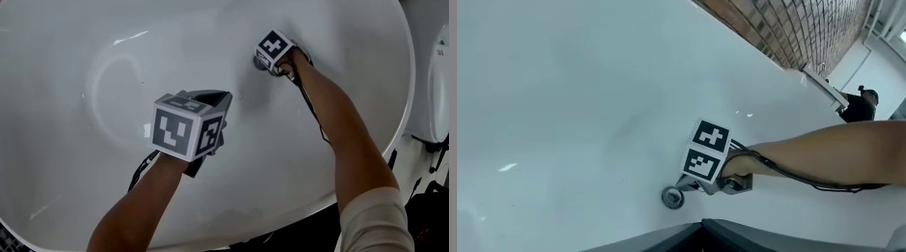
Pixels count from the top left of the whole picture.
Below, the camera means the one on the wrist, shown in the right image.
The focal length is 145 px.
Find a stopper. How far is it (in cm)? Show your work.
Pixel: (671, 198)
Endpoints: (664, 189), (681, 206)
Apparent size = sqrt((681 - 664)**2 + (206 - 189)**2) = 24 px
Real size ~ 6.4 cm
Distance = focal length * real size / apparent size = 145 * 6.4 / 24 = 38.7 cm
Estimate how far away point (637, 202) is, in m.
0.33
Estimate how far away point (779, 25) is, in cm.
50.4
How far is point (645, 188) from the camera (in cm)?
35.6
